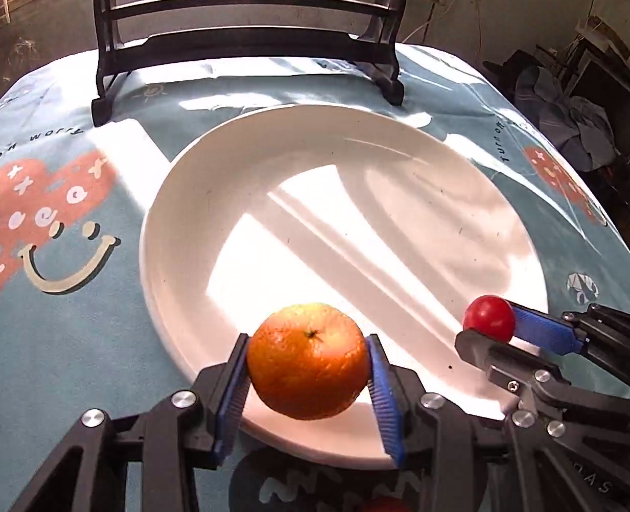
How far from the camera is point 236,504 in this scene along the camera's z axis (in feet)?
0.353

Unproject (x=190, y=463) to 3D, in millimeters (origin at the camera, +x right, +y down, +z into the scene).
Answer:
(-30, 51, 61)

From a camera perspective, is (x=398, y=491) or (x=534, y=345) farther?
(x=534, y=345)

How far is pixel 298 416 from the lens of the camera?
0.324 ft

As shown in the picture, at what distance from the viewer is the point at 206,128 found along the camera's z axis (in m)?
0.243

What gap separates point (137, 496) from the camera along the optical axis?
9.7 cm

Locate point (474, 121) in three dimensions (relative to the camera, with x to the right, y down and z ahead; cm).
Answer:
(21.2, -17.8, 35.0)

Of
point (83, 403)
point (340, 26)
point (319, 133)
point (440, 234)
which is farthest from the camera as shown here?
point (340, 26)

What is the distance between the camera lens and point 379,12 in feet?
0.982

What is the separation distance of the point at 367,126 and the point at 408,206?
0.080 meters

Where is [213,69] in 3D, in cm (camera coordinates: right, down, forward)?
(-12.7, -23.7, 33.2)

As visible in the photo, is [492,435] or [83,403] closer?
[492,435]

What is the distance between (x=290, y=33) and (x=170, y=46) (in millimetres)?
142

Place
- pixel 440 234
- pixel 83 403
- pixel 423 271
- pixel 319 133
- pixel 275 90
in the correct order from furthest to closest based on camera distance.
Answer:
pixel 275 90
pixel 319 133
pixel 440 234
pixel 423 271
pixel 83 403

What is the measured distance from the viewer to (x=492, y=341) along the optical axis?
0.124 metres

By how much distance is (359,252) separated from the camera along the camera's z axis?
0.196 meters

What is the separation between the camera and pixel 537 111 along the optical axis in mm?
774

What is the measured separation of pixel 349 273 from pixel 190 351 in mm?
102

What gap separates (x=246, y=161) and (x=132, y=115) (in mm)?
149

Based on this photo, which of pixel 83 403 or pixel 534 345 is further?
pixel 534 345

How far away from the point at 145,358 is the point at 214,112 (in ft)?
0.721

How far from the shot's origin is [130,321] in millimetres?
147

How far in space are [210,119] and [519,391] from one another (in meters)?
0.292
